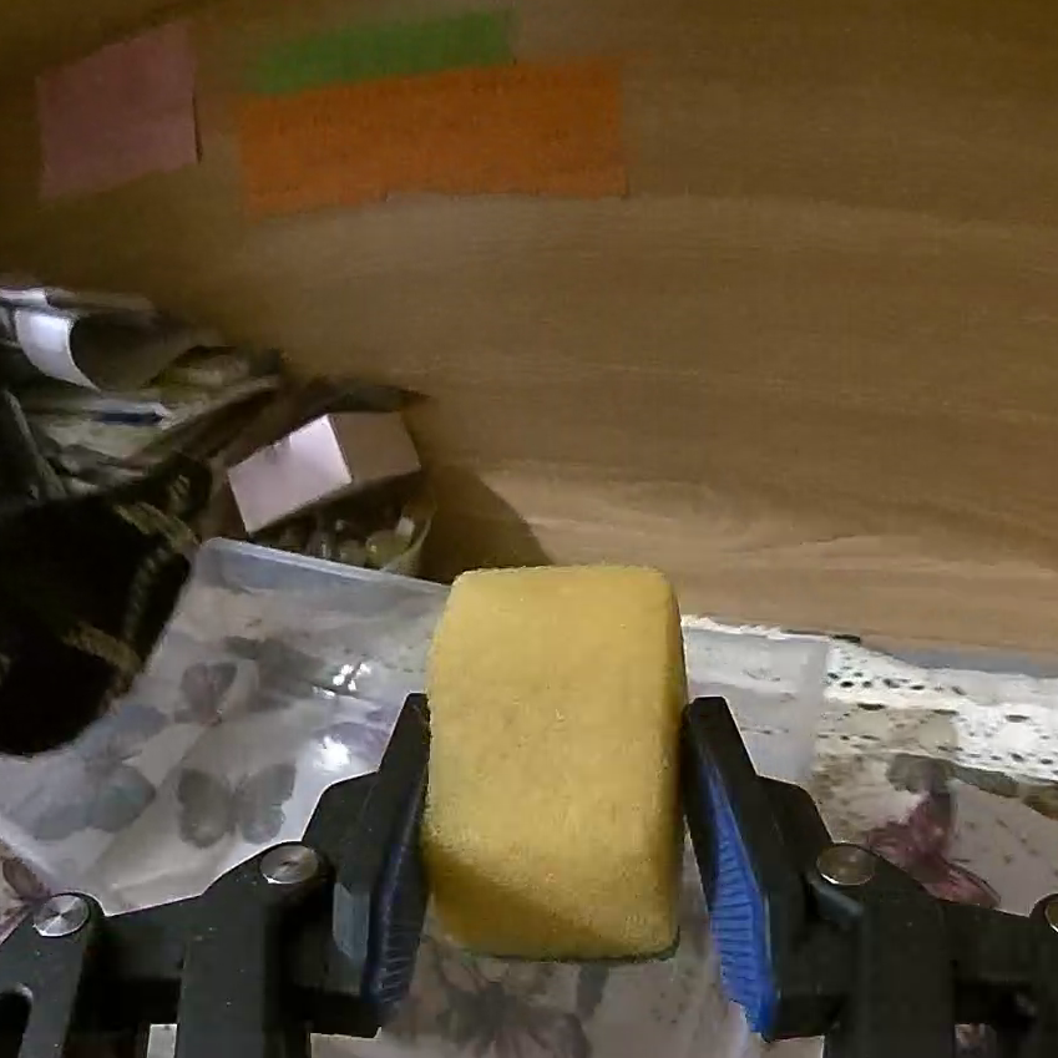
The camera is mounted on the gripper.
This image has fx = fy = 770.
The arm nudges the pouch directly toward the yellow sponge. In which image direction does the pouch move, right or left?
Answer:
right
Which way should the pouch slide to get farther from the centre of the photo, left or right?
Answer:
left
